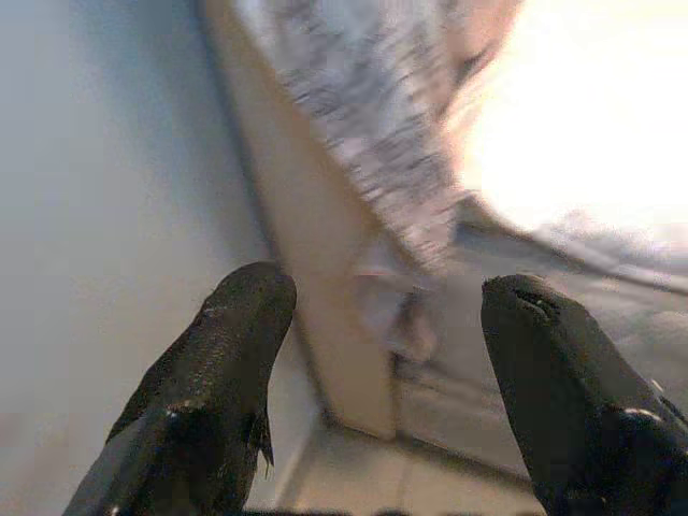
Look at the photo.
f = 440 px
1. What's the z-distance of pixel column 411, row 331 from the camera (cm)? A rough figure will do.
about 55 cm
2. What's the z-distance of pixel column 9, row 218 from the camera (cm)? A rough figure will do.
about 23 cm
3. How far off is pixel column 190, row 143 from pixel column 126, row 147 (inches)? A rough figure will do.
about 2 in
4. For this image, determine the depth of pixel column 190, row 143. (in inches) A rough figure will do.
about 13 in
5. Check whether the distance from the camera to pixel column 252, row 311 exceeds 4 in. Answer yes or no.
no
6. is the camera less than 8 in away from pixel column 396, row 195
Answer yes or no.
no
